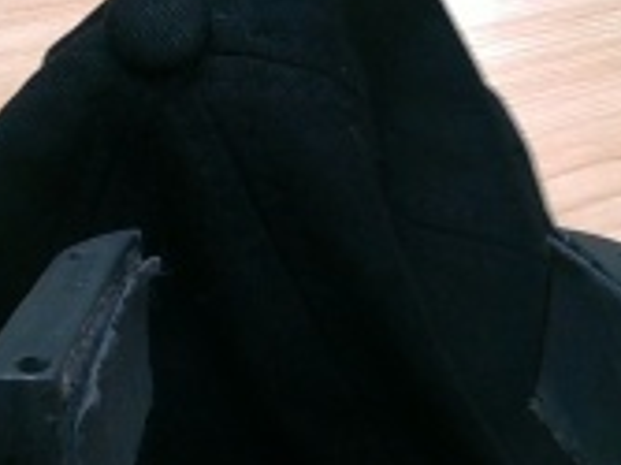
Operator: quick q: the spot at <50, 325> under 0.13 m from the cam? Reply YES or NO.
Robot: YES
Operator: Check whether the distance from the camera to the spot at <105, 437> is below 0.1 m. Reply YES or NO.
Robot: YES
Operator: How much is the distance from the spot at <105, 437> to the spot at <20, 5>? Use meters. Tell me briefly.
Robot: My estimate is 0.258 m.
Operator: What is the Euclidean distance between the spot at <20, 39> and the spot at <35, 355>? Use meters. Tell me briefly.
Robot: Looks like 0.242 m.
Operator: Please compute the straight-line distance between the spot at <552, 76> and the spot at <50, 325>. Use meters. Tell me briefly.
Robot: Roughly 0.251 m in a straight line.
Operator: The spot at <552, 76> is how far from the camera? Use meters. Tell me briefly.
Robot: Its depth is about 0.292 m.
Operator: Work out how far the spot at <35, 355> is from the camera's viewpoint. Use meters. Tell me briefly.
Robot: About 0.070 m from the camera.
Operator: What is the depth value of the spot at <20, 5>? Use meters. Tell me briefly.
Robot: The depth is 0.296 m.
